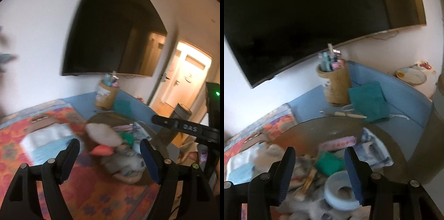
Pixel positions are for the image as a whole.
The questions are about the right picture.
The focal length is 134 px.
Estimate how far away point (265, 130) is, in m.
0.418
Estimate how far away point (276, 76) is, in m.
0.441
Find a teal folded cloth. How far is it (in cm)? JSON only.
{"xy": [367, 99], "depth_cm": 36.5}
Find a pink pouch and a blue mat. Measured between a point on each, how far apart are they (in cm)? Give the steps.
Pink pouch: at (337, 143), depth ≈ 25.4 cm
Blue mat: at (393, 101), depth ≈ 33.7 cm
Difference across the image ≈ 20.1 cm
Depth difference = 33.7 - 25.4 = 8.3 cm
Distance = √(difference across the image² + depth difference²) = √(20.1² + 8.3²) = 21.7 cm
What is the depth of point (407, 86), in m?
0.280
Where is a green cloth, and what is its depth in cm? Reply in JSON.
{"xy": [330, 164], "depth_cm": 22.0}
